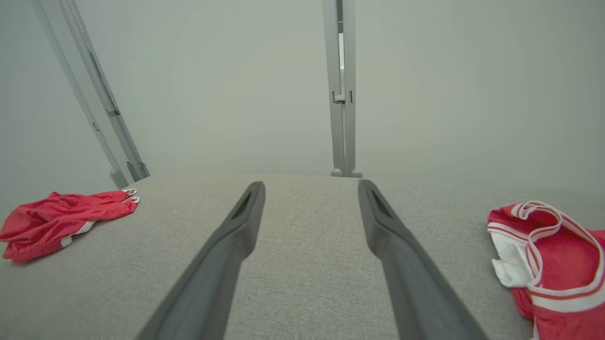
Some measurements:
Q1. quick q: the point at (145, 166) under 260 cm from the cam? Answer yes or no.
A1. Yes.

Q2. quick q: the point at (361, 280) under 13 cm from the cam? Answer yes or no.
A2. No.

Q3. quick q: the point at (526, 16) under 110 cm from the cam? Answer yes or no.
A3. Yes.

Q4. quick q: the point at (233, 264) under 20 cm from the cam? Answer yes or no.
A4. Yes.

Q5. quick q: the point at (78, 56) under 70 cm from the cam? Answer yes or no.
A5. No.

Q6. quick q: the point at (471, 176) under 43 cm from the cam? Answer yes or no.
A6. No.

